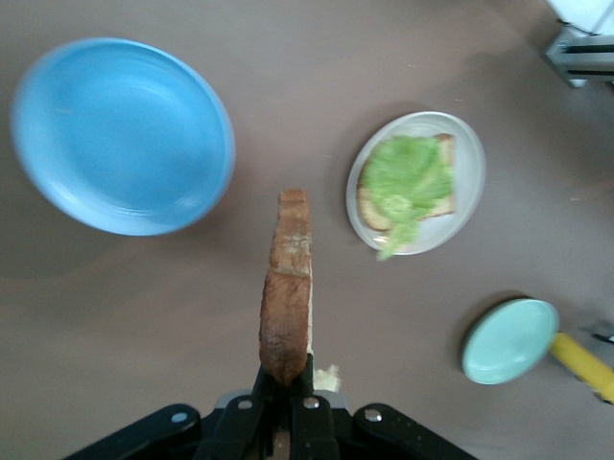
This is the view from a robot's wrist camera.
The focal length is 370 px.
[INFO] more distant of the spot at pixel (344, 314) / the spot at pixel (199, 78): The spot at pixel (344, 314)
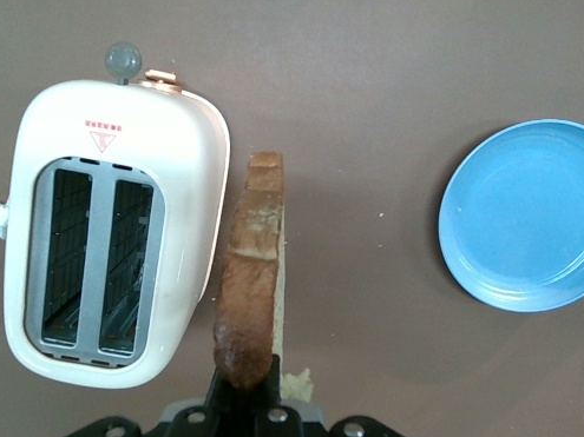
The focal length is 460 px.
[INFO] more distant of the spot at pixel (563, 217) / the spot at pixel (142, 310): The spot at pixel (563, 217)
